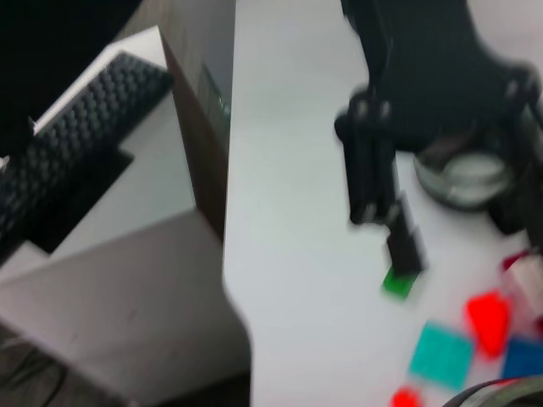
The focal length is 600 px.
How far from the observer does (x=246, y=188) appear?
1.516 feet

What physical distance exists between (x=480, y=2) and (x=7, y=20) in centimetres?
50.2

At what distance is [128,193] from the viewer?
2.526 feet

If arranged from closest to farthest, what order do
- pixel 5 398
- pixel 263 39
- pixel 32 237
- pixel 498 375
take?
pixel 498 375
pixel 263 39
pixel 32 237
pixel 5 398

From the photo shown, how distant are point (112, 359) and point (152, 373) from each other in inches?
4.16

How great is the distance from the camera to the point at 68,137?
0.815 metres

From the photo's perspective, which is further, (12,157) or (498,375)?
(12,157)

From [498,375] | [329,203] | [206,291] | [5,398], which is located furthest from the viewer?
[5,398]

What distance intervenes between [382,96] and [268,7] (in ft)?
1.161

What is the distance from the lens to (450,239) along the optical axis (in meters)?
0.390

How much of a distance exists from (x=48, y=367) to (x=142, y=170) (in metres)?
0.776

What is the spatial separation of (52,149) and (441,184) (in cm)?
58.4

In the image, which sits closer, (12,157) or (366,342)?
(366,342)

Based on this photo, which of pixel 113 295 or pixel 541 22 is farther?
pixel 113 295

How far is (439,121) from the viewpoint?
0.244 m

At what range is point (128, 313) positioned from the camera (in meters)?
0.899

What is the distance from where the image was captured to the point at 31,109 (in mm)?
747

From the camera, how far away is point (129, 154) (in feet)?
2.636

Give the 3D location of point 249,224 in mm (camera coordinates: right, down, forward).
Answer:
(-17, 15, 445)

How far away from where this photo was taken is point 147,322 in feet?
3.072

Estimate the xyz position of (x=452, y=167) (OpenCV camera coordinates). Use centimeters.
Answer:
(11.2, -2.2, 37.1)

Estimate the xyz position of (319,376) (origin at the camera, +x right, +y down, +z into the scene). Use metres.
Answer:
(0.030, 0.107, 0.371)

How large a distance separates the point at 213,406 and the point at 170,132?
24.95 inches
